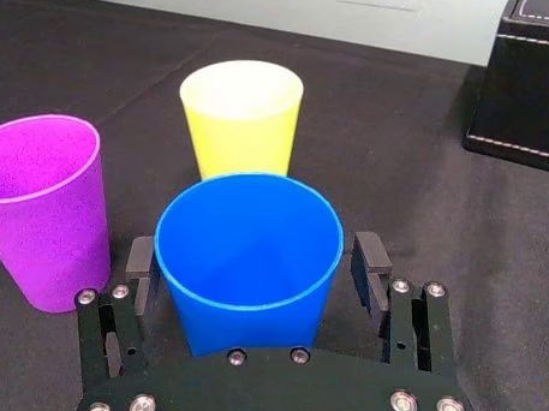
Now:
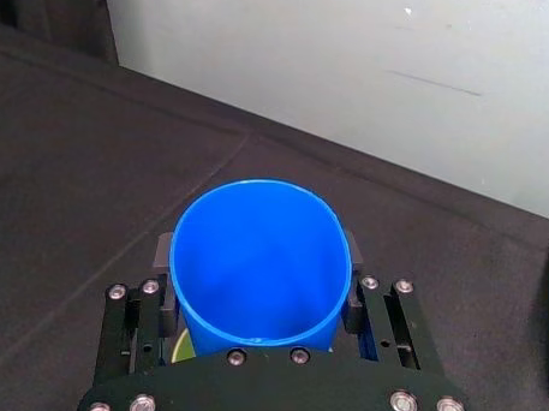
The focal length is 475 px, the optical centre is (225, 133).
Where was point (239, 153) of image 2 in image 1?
[213, 43]
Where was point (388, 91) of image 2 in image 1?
[337, 20]
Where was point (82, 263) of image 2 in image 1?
[90, 113]
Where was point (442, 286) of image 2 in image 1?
[383, 102]
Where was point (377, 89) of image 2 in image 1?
[328, 19]
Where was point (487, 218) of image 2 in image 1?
[417, 64]
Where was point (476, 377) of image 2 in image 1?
[409, 144]
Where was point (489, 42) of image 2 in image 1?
out of view
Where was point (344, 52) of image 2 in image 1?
out of view
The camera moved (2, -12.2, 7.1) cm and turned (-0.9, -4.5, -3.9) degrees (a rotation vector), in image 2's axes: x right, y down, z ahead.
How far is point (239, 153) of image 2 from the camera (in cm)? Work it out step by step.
In image 1: (213, 43)
Lens distortion: small
Without the rotation = (213, 43) rotated by (0.9, 4.5, 3.9) degrees = (257, 36)
Shift in y = 36 - 153 = -117 px
Pixels from centre = 36 - 133 = -97 px
Depth = (focal length * move down - pixels from centre * move ahead) / shift = (475 * (-12.2) - (-97) * 7.1) / (-117) = (-5795 - (-688.7)) / (-117) = -5106.3 / (-117) = 43.6 cm
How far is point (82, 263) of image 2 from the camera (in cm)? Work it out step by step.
In image 1: (90, 113)
Lens distortion: small
Without the rotation = (90, 113) rotated by (0.9, 4.5, 3.9) degrees = (131, 98)
Shift in y = 98 - 263 = -165 px
Pixels from centre = 98 - 133 = -35 px
Depth = (focal length * move down - pixels from centre * move ahead) / shift = (475 * (-12.2) - (-35) * 7.1) / (-165) = (-5795 - (-248.5)) / (-165) = -5546.5 / (-165) = 33.6 cm
